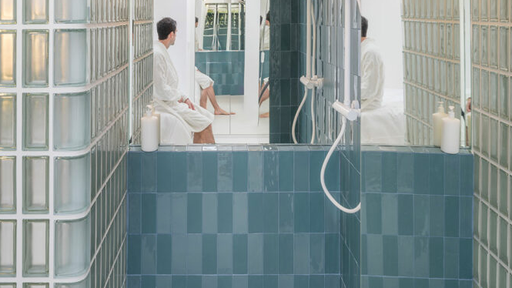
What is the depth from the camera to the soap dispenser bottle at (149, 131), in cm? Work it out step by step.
Edge pixels: (149, 105), (149, 152)
Actual span across the line of sight ~ 22.7 cm
Span in pixels = 152 - 105 = 47 px
Focal length ~ 650 px
Distance from the camera = focal length * actual span / span in pixels = 650 * 22.7 / 47 = 313.9 cm
